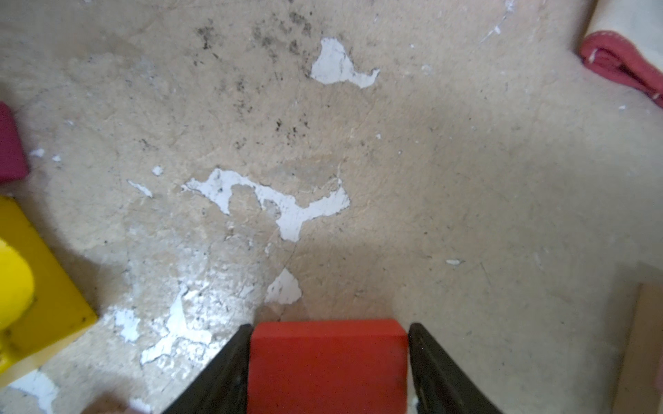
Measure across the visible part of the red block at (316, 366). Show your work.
Physical size ≈ 5.6 cm
Edge pixels: (249, 366), (407, 366)
Apparent size = 407 − 249 = 158 px
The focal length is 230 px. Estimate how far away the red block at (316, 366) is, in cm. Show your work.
Distance from the camera = focal length × physical size / apparent size = 230 × 5.6 / 158 = 8.2 cm
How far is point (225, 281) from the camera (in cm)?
9.8
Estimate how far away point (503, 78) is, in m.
0.117
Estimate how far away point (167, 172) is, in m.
0.098
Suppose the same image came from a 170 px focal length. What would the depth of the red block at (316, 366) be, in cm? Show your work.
Distance from the camera = focal length × physical size / apparent size = 170 × 5.6 / 158 = 6.0 cm
